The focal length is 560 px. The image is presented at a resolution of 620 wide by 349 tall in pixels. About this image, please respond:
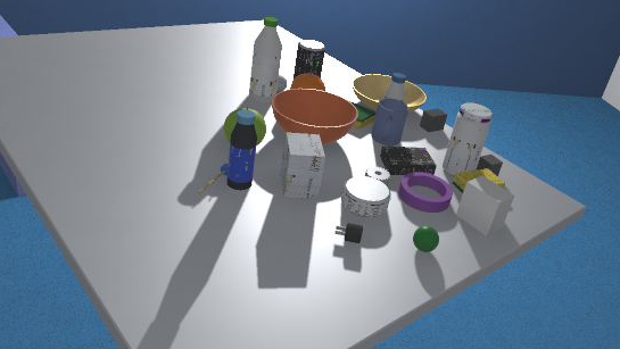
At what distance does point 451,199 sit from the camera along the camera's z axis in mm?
1027

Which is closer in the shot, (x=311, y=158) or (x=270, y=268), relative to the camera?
(x=270, y=268)

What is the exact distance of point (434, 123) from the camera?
1.284 meters

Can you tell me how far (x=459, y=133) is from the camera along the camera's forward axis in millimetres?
1084

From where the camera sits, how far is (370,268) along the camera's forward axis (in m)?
0.860

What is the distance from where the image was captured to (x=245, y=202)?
0.960 meters

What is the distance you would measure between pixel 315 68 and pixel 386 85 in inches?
8.47

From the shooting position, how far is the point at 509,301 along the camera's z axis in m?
2.083

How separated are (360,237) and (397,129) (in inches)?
14.64

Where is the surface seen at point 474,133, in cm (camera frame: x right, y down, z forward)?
(32.3, -8.0, 106.7)

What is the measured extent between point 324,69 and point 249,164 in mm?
638

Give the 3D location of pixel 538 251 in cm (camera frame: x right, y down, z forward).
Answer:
(99.6, 33.9, 237.5)

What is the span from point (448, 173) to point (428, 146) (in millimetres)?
121

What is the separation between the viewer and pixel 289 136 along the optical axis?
993mm

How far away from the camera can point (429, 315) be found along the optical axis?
1.973 meters
